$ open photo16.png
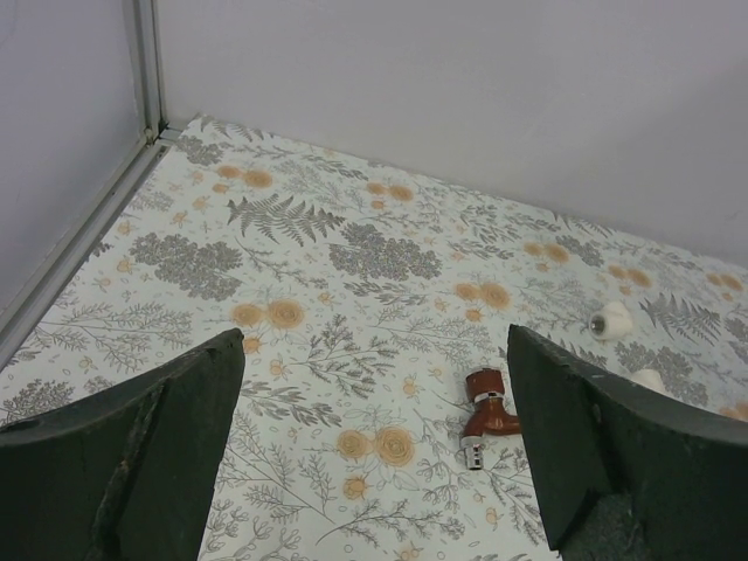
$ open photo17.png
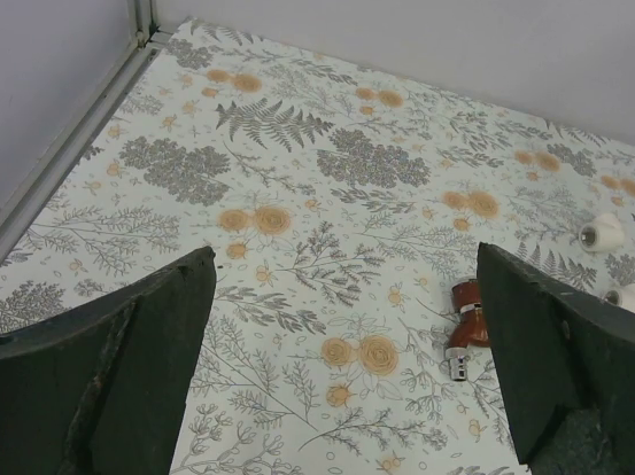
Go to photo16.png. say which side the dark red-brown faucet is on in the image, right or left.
Right

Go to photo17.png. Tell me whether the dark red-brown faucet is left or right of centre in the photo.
Right

